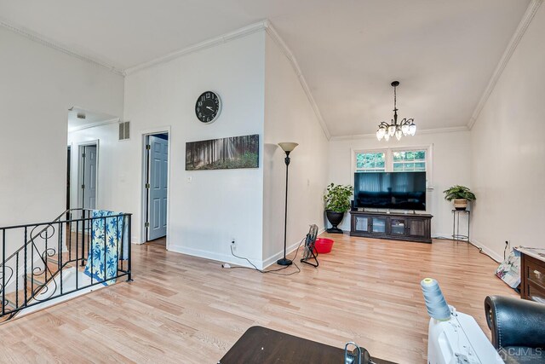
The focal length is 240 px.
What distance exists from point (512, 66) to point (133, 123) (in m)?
6.12

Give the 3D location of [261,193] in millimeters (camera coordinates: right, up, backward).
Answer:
(-145, -162, -3326)

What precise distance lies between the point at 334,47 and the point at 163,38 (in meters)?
2.61

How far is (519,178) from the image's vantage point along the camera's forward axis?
316cm

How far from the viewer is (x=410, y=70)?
4016mm

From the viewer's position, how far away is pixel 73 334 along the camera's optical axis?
1.87 m

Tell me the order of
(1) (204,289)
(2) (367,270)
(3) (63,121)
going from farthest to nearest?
(3) (63,121) → (2) (367,270) → (1) (204,289)

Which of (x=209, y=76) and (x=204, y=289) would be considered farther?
(x=209, y=76)

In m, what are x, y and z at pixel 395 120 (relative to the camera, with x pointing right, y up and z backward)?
(2.09, 1.04, -4.15)

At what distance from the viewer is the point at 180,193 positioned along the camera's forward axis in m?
4.03

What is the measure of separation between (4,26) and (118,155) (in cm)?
226

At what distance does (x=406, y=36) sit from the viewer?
11.1 feet

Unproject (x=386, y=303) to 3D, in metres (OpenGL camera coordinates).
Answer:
(1.12, -1.19, -2.40)

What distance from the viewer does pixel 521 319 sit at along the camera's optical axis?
1175 millimetres

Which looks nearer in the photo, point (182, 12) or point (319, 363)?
point (319, 363)

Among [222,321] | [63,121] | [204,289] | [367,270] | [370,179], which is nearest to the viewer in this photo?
[222,321]

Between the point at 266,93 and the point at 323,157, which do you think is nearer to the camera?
the point at 266,93

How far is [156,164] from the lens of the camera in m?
4.78

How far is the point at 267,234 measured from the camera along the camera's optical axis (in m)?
3.45

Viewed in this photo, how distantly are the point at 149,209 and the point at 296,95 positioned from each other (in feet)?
11.4

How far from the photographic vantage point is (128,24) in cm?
338

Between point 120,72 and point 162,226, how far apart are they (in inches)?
122

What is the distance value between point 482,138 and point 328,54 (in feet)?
11.3
